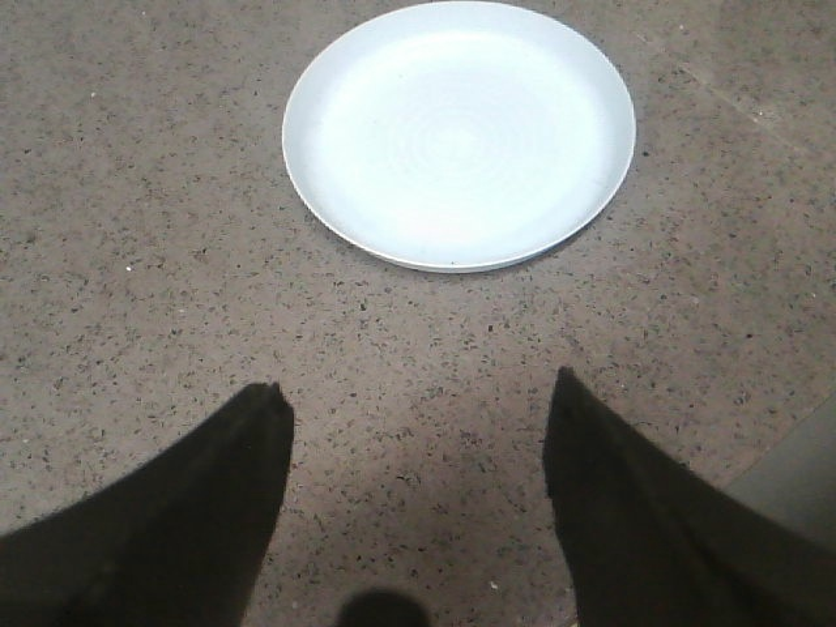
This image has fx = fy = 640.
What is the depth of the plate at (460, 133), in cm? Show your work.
Real span ≈ 18.2 cm
Edges: (282, 136), (634, 136)
Span in the image = 634 - 282 = 352 px
Distance from the camera = focal length · real span / span in the image = 640 · 18.2 / 352 = 33.1 cm
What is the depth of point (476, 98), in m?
0.368
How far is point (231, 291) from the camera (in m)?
0.317
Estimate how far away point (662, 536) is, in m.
0.078
